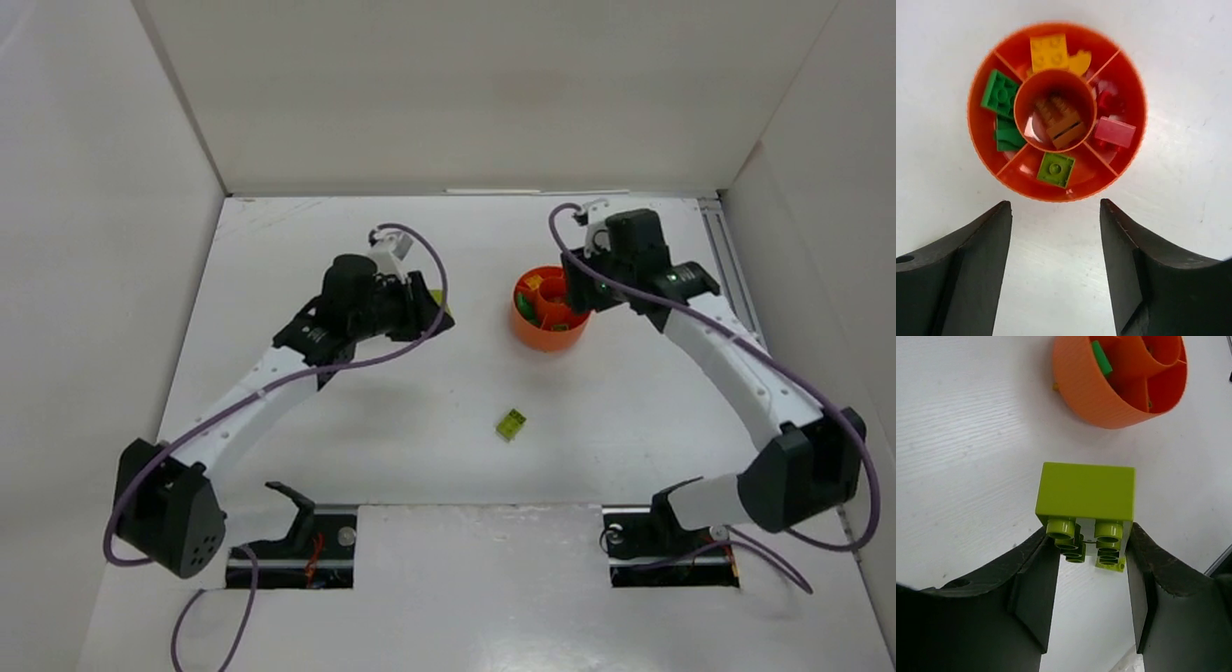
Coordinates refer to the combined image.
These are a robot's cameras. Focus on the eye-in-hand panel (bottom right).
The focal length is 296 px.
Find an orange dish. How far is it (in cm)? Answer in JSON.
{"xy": [1086, 381], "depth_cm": 29.5}
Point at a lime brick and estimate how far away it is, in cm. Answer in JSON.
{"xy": [1086, 493], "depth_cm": 9.3}
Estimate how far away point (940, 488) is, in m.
0.275
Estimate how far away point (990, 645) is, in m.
0.063
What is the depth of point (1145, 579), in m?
0.078
